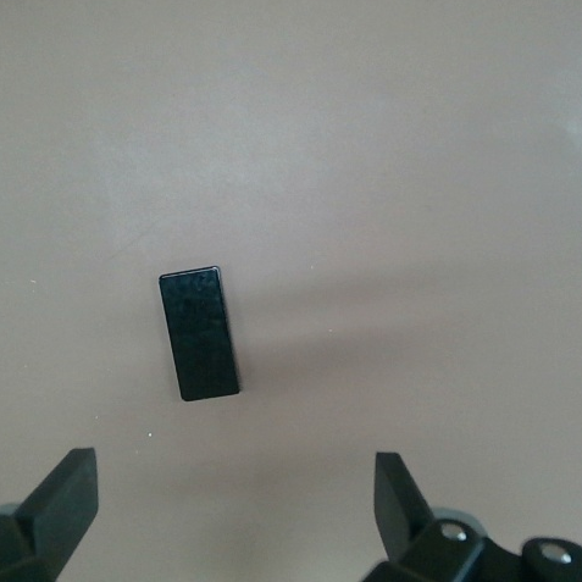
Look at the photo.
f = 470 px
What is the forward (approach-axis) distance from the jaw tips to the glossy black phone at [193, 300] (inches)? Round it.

16

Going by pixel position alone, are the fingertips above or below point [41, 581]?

above

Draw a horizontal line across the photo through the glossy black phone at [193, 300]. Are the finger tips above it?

no

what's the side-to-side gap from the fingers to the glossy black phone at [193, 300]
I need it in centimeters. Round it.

left by 8

